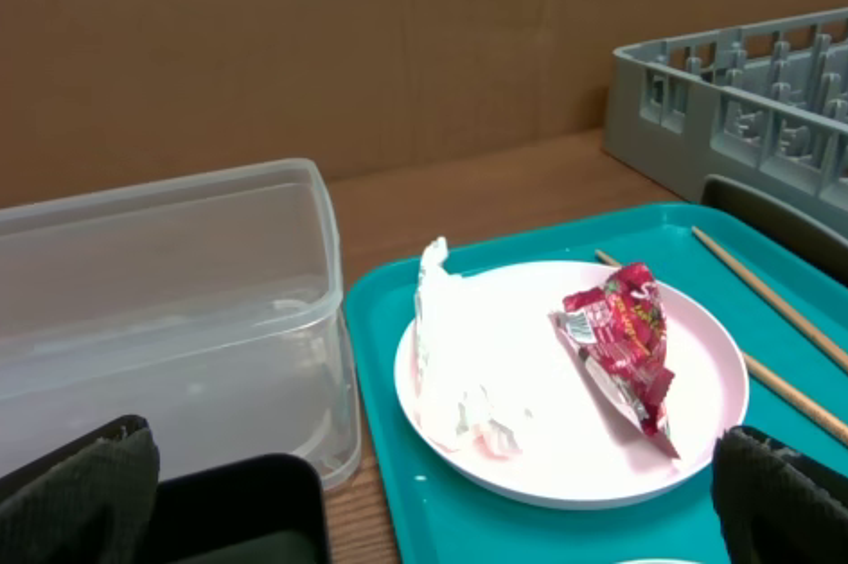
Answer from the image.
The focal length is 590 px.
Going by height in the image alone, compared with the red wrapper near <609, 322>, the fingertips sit lower.
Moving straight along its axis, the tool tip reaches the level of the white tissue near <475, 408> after 166 mm.
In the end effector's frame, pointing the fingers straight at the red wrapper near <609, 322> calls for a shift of 99 mm to the right and 118 mm down.
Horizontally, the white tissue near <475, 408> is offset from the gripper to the right.
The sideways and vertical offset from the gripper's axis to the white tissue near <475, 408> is 20 mm to the right and 141 mm down.
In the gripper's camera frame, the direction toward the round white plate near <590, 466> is down.
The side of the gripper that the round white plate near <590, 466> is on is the right.
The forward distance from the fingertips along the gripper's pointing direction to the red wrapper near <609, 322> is 212 mm.
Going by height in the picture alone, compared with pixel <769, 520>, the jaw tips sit higher.
